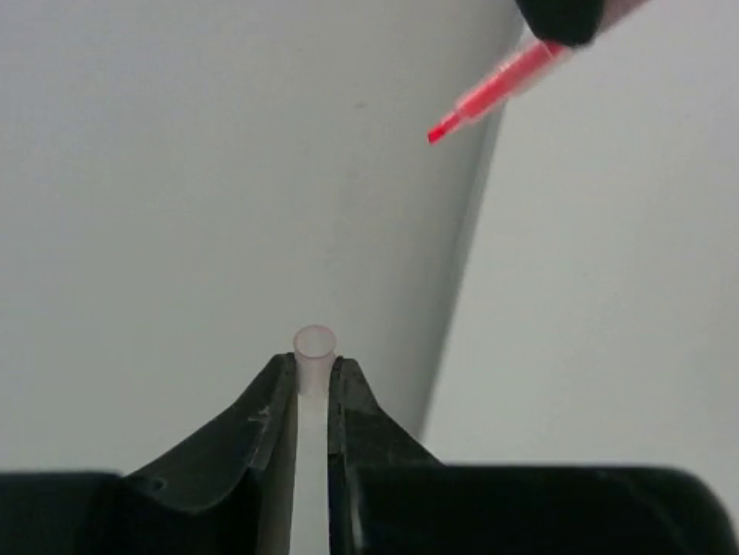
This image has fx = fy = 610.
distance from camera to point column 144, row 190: 24 inches
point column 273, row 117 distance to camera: 26 inches
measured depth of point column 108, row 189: 24 inches
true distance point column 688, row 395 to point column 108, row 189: 21 inches
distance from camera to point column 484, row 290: 24 inches
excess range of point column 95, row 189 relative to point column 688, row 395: 9 inches
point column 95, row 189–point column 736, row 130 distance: 21 inches
